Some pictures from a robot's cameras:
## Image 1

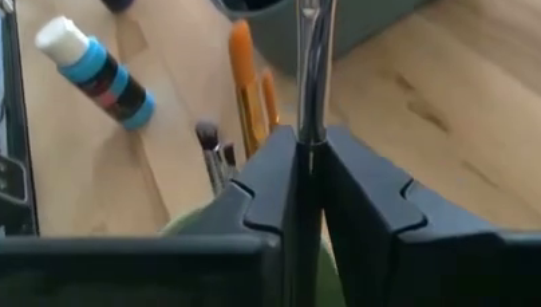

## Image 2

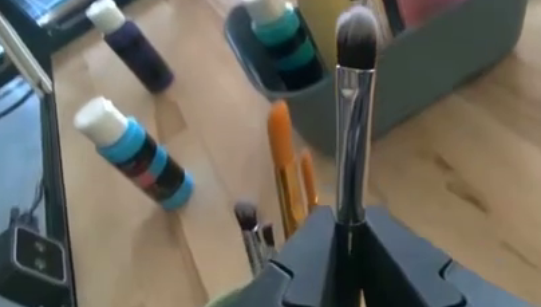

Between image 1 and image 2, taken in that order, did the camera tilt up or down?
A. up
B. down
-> A
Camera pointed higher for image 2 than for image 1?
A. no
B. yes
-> B
